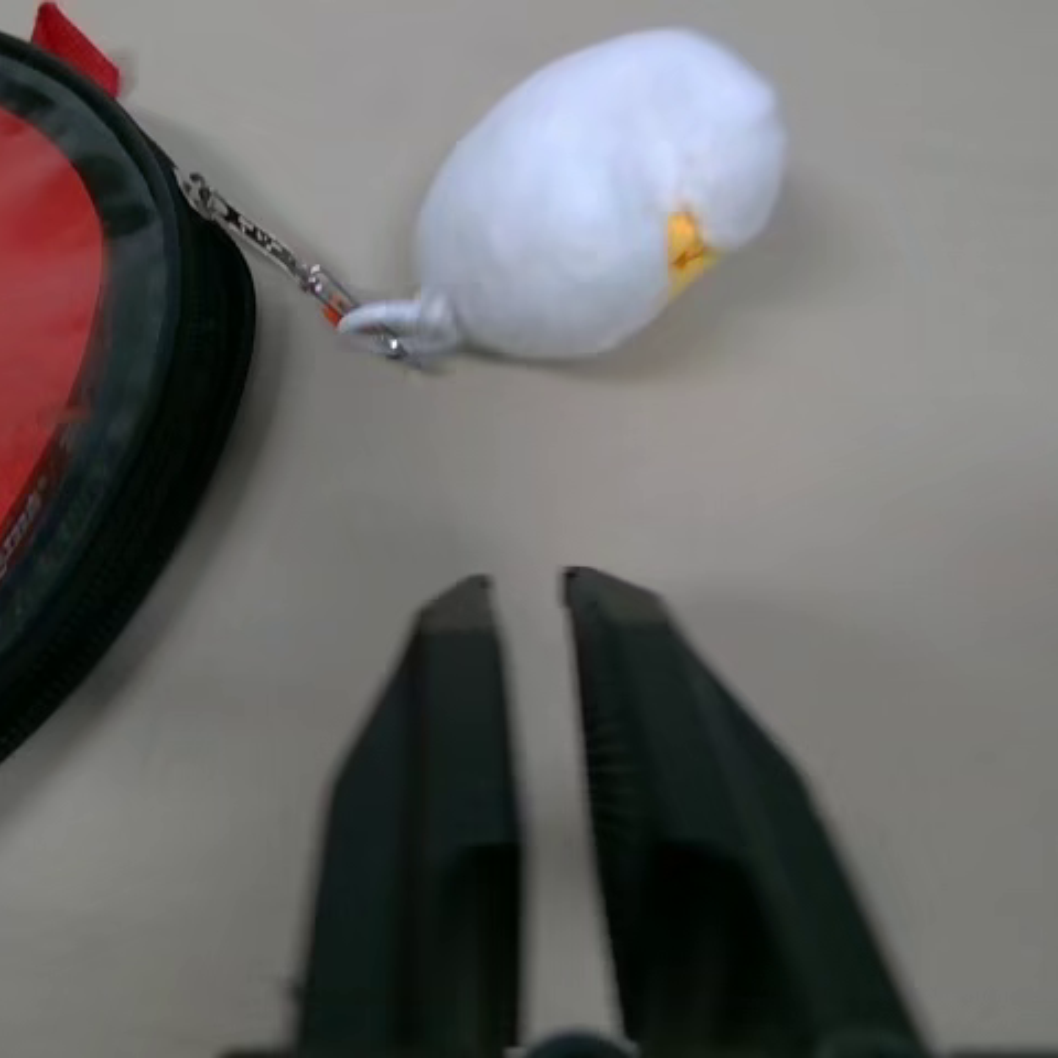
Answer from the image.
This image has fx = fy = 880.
the small white plush charm at column 600, row 199 how wide
Give it in centimetres.
Answer:
4.5
The small white plush charm at column 600, row 199 — real length in centimetres?
Answer:
7.3
Camera distance of the small white plush charm at column 600, row 199 in centimetres?
Answer:
13.3
